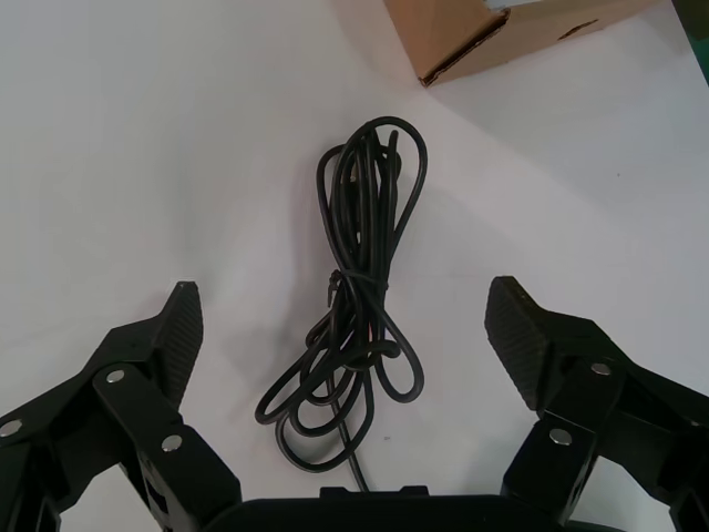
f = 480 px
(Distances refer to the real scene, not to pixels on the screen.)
<question>Distance from the point at column 68, row 356 to the point at column 234, row 39?</question>
<answer>Around 13.2 centimetres, point to point.</answer>
<question>i need the depth for the point at column 75, row 508</question>
<answer>13.9 centimetres or so.</answer>
<question>Check whether the distance from the camera to the point at column 629, row 261 is below 17 centimetres.</question>
<answer>no</answer>
<question>So how far away from us is the point at column 483, row 251 in this picture?</question>
<answer>The depth is 23.3 centimetres.</answer>
<question>Is the point at column 21, row 419 or is the point at column 224, row 188 the farther one from the camera?</question>
<answer>The point at column 224, row 188 is deeper.</answer>
<question>Estimate how far from the lens the point at column 234, row 39 is.</question>
<answer>18.6 centimetres or so.</answer>
<question>Estimate how far the point at column 75, row 508 lies from the point at column 629, row 261 in the physical scene.</question>
<answer>Roughly 29.1 centimetres.</answer>
<question>Let me know the depth of the point at column 68, row 356.</question>
<answer>Maybe 14.4 centimetres.</answer>
